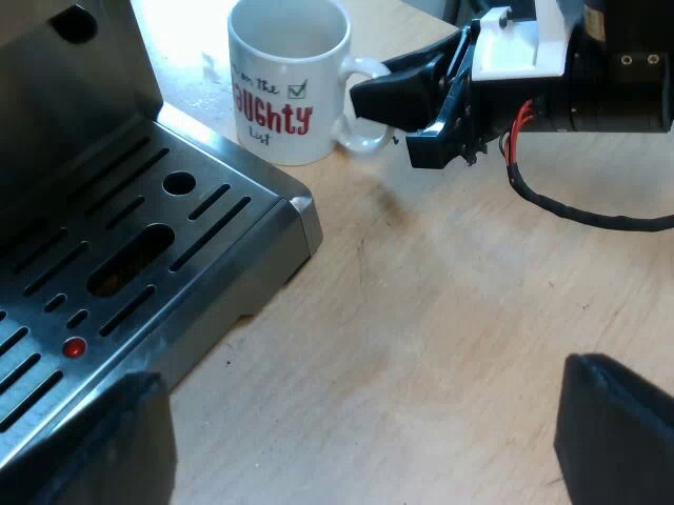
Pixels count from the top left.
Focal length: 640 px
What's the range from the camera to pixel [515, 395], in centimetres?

About 38.0 cm.

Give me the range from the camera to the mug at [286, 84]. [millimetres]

The mug at [286, 84] sits about 403 mm away.

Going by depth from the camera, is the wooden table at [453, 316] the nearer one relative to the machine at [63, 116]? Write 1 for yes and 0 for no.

0

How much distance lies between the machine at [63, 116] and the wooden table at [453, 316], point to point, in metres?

I get 0.256 m.

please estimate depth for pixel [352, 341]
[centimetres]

Somewhere near 39.1 cm.

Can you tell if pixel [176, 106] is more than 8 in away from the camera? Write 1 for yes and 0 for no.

1

